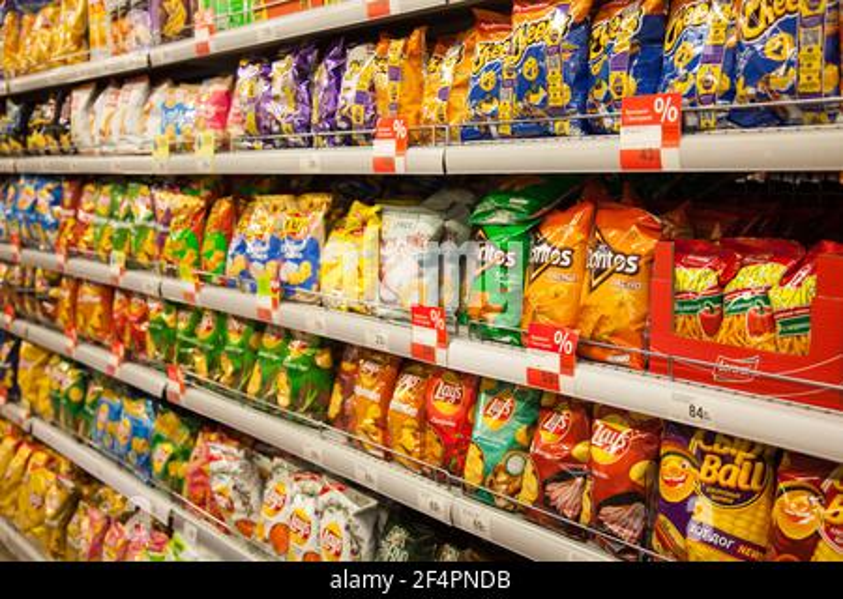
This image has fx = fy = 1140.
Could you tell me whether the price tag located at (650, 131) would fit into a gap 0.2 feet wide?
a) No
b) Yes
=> a
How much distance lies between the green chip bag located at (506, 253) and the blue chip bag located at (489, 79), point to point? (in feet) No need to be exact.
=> 1 foot
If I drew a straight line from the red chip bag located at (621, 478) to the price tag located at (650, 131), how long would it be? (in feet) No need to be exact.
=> 2 feet
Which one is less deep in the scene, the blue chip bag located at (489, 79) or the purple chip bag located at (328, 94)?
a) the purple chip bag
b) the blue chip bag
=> b
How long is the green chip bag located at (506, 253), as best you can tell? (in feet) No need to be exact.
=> 1 foot
